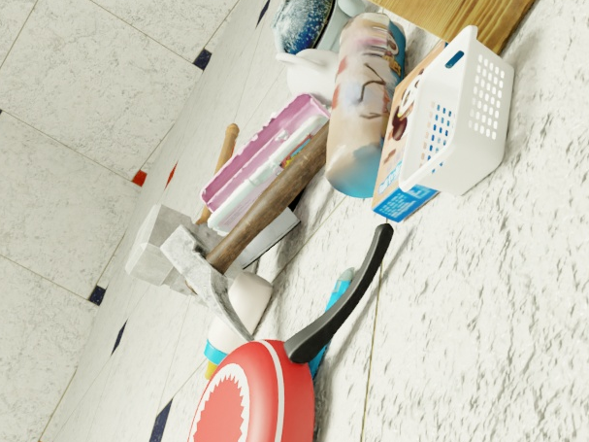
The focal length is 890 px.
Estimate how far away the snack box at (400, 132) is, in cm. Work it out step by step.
Edge pixels: (436, 46), (400, 222)
Actual span across the view ≈ 16.1 cm
Apparent span = sqrt((436 - 400)^2 + (222 - 46)^2) = 180 px
Distance from the camera = focal length * actual span / apparent span = 890 * 16.1 / 180 = 79.6 cm
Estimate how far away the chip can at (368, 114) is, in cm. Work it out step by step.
Edge pixels: (375, 12), (351, 196)
Actual span across the view ≈ 19.4 cm
Apparent span = sqrt((375 - 351)^2 + (196 - 12)^2) = 186 px
Distance from the camera = focal length * actual span / apparent span = 890 * 19.4 / 186 = 92.8 cm
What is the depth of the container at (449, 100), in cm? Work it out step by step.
Edge pixels: (476, 26), (446, 192)
Actual span across the view ≈ 13.4 cm
Apparent span = sqrt((476 - 446)^2 + (192 - 26)^2) = 169 px
Distance from the camera = focal length * actual span / apparent span = 890 * 13.4 / 169 = 70.6 cm
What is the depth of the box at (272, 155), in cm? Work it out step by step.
Edge pixels: (318, 99), (206, 223)
Actual span across the view ≈ 20.8 cm
Apparent span = sqrt((318 - 206)^2 + (223 - 99)^2) = 167 px
Distance from the camera = focal length * actual span / apparent span = 890 * 20.8 / 167 = 110.9 cm
